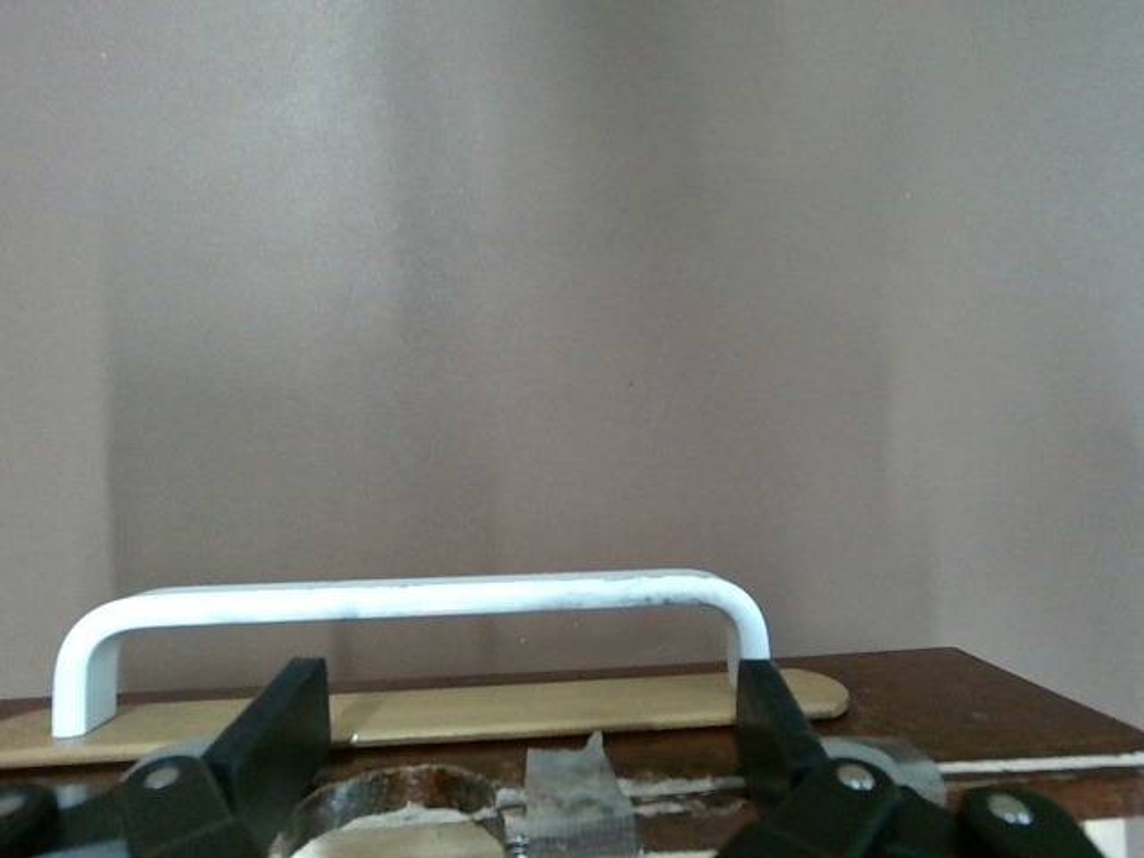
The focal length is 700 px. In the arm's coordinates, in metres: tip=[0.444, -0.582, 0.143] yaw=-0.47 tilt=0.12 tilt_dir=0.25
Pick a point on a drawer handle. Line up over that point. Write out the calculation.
Drawer handle: pixel (410, 606)
Going straight down, the gripper lands at: (534, 698)
Offset right in the picture ≈ -0.029 m
Offset up in the picture ≈ 0.021 m
Picture right, in the arm's axes = (cos(yaw), sin(yaw)) = (cos(-0.47), sin(-0.47)) = (0.892, -0.453)
Picture up, in the arm's axes = (-sin(yaw), cos(yaw)) = (0.453, 0.892)
Move = offset right × picture right + offset up × picture up = -0.029 × (0.892, -0.453) + 0.021 × (0.453, 0.892) = (-0.016, 0.032) m
Goal = tip + move = (0.444, -0.582) + (-0.016, 0.032) = (0.428, -0.550) m
Length of the move = √((-0.016)² + 0.032²) = 0.036 m
Lined up to begin with (within 0.02 m)? 0.036 ≥ 0.02, so no
